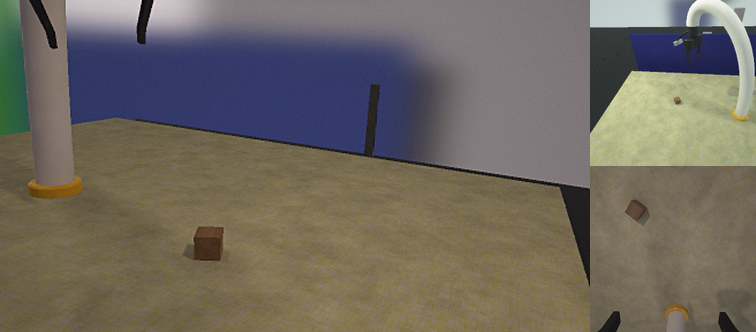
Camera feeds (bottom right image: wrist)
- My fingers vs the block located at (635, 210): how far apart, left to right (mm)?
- left by 86 mm
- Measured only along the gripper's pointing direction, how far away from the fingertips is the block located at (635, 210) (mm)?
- 241 mm
